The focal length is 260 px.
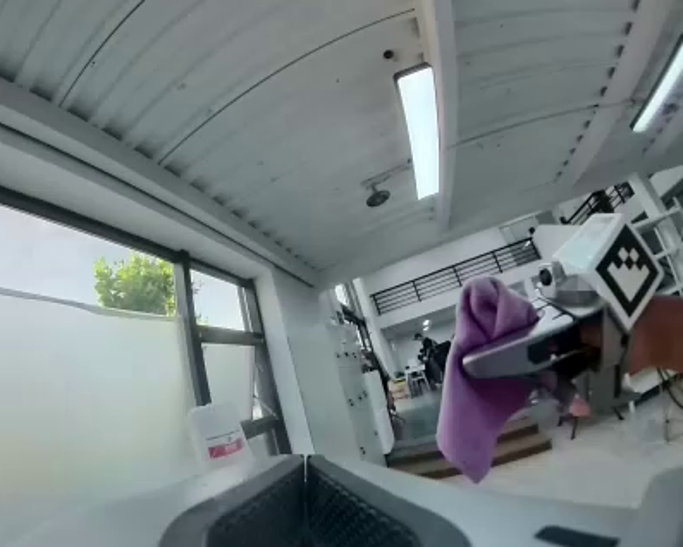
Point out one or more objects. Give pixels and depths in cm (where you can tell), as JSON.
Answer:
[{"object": "long white strip light", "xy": [417, 129], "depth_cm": 154.5}, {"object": "white slatted ceiling", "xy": [178, 21]}]

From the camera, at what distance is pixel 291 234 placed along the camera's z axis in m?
2.873

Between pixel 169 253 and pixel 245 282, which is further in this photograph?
pixel 245 282

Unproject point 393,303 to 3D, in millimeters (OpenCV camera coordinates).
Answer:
(1702, 957, 8506)

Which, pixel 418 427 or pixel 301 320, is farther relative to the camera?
pixel 418 427

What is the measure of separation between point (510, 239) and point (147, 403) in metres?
9.345

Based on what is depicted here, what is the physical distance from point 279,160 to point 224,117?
543 mm

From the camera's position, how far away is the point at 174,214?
1.645 metres

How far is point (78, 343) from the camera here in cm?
94.2

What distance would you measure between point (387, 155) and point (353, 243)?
1415mm

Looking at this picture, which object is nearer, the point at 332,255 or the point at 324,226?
the point at 324,226

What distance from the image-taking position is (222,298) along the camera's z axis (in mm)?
2394

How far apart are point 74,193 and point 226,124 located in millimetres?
1009

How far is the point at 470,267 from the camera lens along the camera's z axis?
26.119 feet

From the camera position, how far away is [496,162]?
2.590 m

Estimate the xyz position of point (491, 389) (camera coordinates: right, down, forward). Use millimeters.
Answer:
(147, 105, 221)

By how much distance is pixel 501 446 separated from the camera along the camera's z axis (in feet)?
8.008

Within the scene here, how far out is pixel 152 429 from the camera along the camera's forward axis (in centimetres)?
112.0
